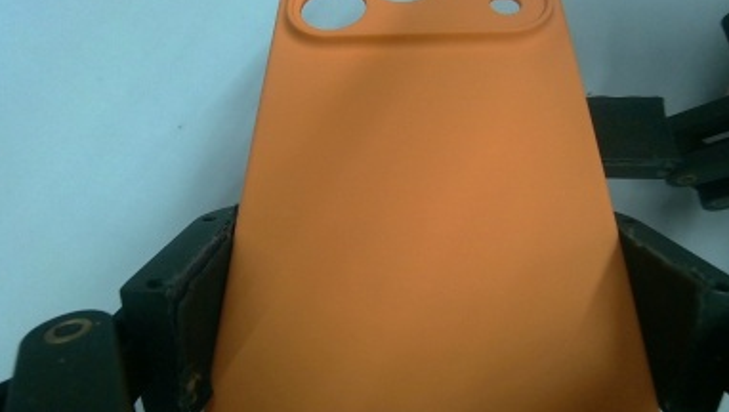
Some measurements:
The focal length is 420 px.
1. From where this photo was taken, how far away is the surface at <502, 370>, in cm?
7.3 centimeters.
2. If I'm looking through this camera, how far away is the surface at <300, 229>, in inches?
3.3 inches.
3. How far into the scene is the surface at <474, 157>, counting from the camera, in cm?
8.6 centimeters.
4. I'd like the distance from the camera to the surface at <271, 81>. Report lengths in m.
0.096 meters.
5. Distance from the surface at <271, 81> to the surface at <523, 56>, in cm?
5.8 centimeters.
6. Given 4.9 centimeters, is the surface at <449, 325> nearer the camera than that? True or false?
False.
